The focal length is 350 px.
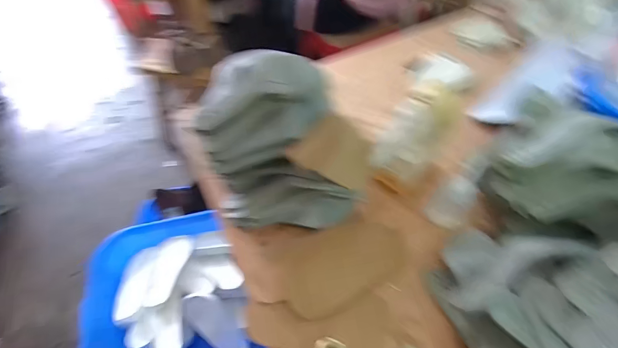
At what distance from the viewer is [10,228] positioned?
1478 millimetres

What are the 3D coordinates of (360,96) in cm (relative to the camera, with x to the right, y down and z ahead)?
(12.8, -19.9, 91.0)

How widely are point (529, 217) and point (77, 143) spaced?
78.31 inches

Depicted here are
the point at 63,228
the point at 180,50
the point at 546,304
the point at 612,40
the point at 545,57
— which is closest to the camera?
the point at 546,304

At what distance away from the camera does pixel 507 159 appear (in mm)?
632

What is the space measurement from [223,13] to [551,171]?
151.7 centimetres

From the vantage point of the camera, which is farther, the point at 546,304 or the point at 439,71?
the point at 439,71

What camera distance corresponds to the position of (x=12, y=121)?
5.946 feet

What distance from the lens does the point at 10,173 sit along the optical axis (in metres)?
1.608

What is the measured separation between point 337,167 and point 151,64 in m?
1.090

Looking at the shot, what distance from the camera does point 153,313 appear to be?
97.5 centimetres

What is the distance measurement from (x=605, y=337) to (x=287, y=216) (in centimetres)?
44.9

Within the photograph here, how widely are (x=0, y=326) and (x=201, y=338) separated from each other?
71.3 cm

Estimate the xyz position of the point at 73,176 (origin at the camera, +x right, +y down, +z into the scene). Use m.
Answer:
(-1.220, 0.014, 1.724)

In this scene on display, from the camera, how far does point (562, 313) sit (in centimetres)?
49.1

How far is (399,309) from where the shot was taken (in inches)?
24.18

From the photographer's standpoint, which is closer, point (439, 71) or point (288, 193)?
point (288, 193)

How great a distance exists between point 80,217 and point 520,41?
189.0cm

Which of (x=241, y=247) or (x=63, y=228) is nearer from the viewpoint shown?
(x=241, y=247)

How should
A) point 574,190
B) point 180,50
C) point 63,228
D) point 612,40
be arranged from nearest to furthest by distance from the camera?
point 574,190
point 612,40
point 180,50
point 63,228

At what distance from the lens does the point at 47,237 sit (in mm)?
1512

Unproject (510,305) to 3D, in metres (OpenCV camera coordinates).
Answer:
(0.287, 0.190, 0.531)

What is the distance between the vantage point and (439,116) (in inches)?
25.23
